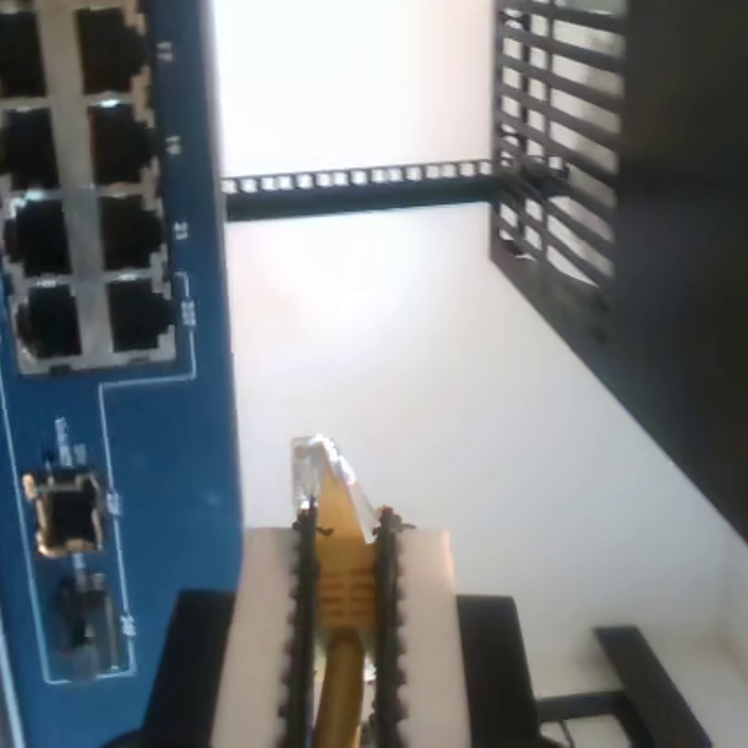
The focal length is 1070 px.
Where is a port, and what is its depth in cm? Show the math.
Location: (64, 496)
Edge pixels: (35, 517), (101, 506)
Span in the image = √((101 − 35)² + (517 − 506)²) = 67 px
Actual span ≈ 1.1 cm
Depth = focal length × actual span / span in the image = 1070 × 1.1 / 67 = 17.6 cm
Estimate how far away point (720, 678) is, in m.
4.183
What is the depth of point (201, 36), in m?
0.166
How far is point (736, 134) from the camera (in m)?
0.323
